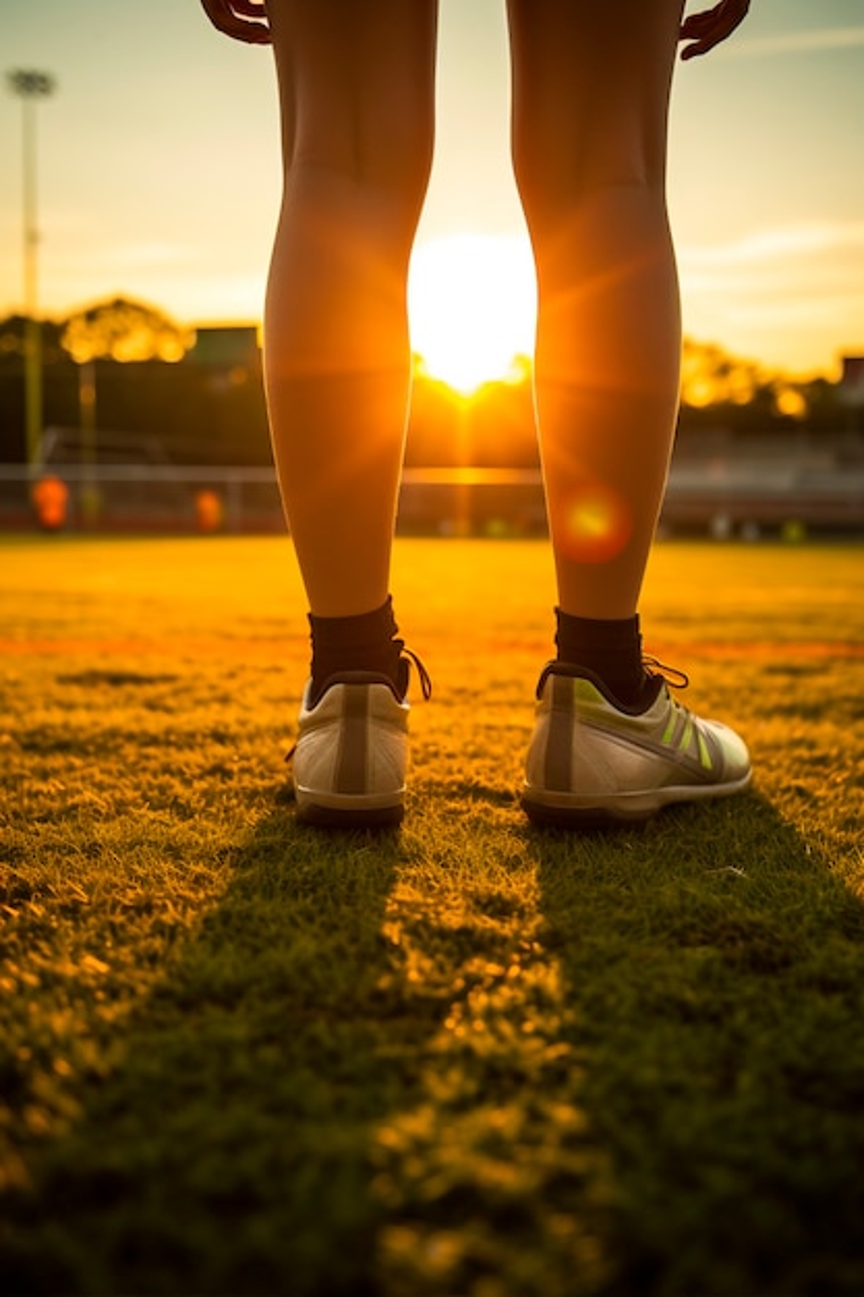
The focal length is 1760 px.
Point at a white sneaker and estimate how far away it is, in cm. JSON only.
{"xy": [622, 755], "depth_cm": 136.9}
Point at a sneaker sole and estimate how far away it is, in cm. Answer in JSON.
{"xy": [618, 804], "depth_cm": 135.4}
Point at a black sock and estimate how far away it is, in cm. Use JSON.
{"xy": [357, 647], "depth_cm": 138.9}
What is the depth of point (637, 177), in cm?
138.8
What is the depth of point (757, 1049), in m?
0.988
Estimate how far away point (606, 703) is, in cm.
138.1
